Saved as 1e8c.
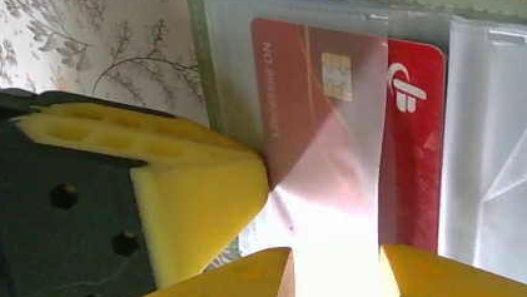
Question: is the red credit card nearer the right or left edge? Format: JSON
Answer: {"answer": "right"}

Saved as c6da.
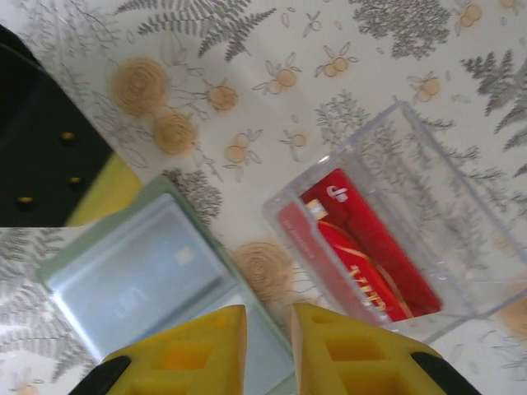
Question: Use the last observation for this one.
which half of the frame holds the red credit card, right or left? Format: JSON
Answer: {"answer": "right"}

